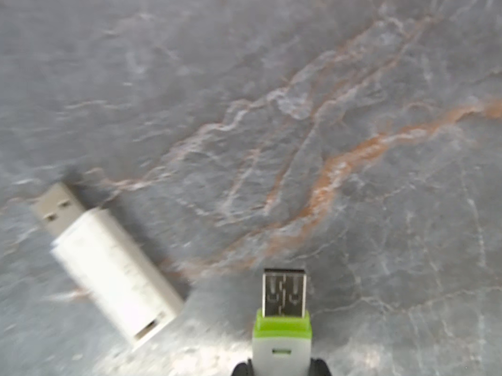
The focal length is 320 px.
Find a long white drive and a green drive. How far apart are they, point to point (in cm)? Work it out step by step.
Long white drive: pixel (110, 267), depth ≈ 9.8 cm
Green drive: pixel (282, 326), depth ≈ 8.9 cm
Offset in the image plane ≈ 5.5 cm
Depth offset = 9.8 - 8.9 = 0.9 cm
Total distance = √(offset in the image plane² + depth offset²) = √(5.5² + 0.9²) = 5.6 cm
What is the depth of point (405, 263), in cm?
10.3
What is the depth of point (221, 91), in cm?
9.6
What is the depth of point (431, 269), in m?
0.103
